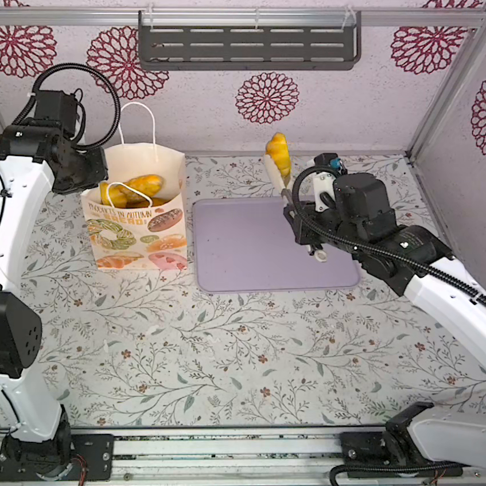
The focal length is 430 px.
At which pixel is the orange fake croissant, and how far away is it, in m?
(149, 183), 0.923 m
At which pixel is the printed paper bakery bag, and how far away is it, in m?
(123, 236), 0.871 m
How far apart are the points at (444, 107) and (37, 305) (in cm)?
112.7
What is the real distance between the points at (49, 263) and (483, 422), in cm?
86.7
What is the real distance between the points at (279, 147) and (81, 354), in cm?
58.1
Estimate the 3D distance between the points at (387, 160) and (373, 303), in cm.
47.3
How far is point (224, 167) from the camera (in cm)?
121.0
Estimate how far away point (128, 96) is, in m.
1.138
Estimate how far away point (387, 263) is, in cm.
53.2
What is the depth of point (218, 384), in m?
0.840
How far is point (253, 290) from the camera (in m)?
0.963
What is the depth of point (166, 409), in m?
0.810
